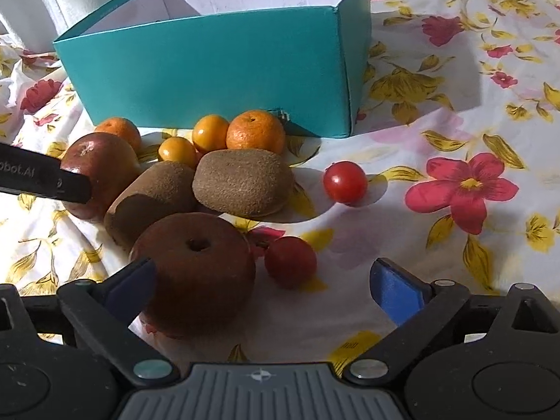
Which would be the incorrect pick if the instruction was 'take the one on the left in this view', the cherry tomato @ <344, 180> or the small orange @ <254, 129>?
the cherry tomato
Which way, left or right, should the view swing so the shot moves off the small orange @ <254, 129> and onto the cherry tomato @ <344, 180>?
right
